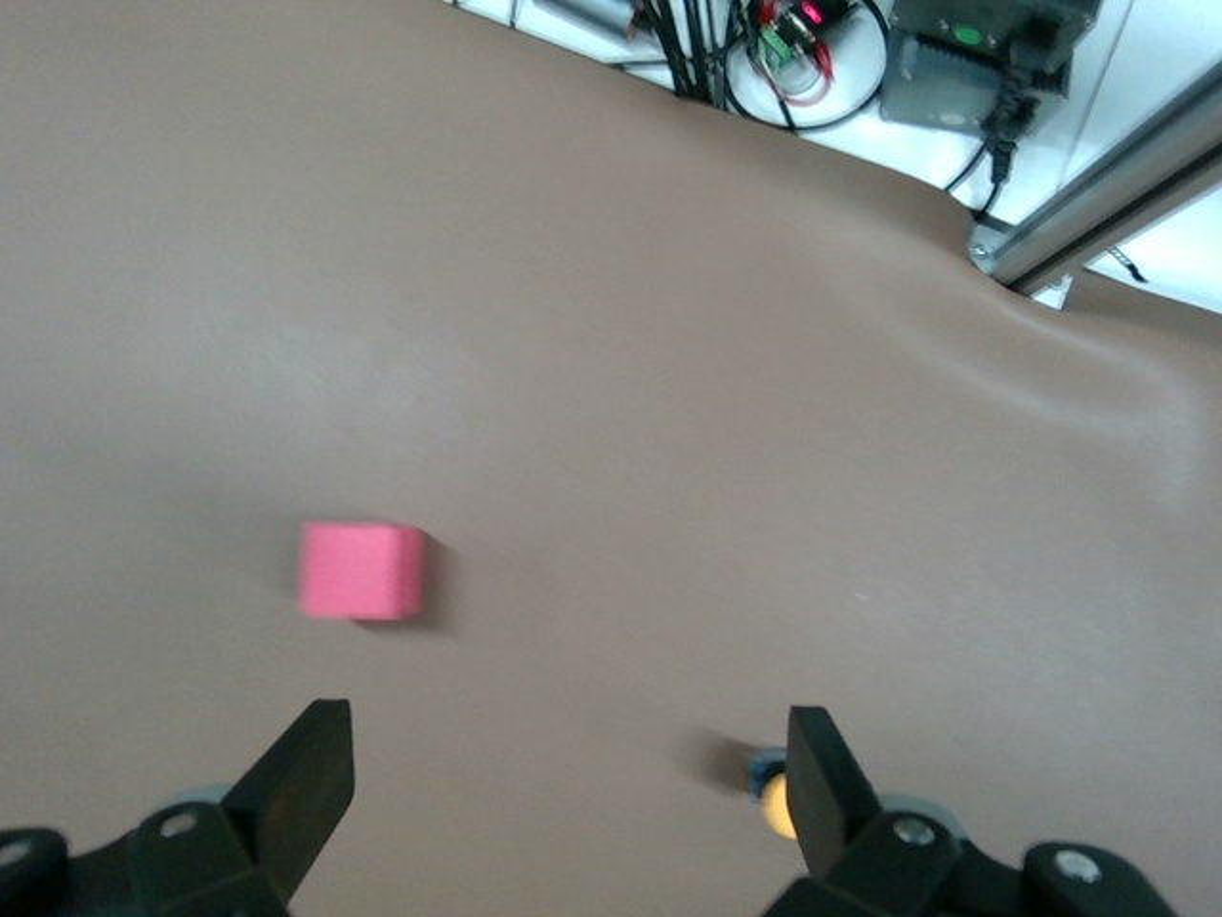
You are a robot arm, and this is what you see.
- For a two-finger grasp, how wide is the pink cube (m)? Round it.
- About 0.08 m
